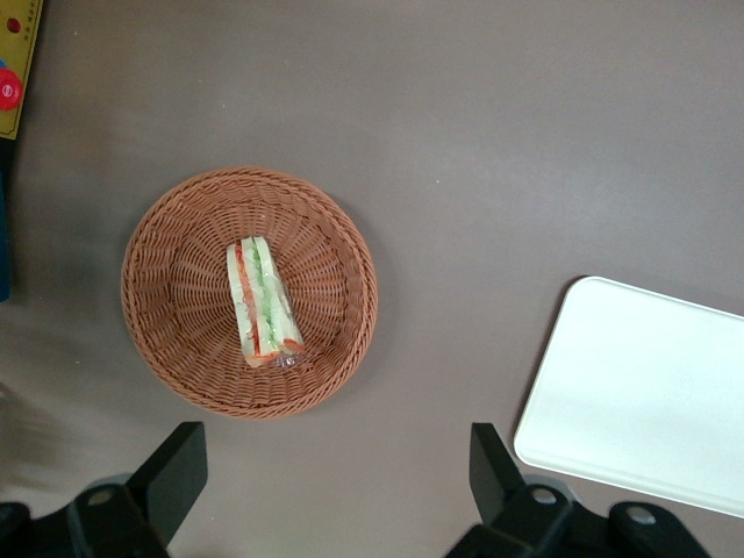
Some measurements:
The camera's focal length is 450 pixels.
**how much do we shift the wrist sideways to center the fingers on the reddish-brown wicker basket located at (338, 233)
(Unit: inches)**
1.0 to the left

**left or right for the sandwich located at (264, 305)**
left

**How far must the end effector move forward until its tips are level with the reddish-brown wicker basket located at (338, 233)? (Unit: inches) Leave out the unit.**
13.9

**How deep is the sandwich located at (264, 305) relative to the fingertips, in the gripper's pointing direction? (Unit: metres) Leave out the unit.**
0.313

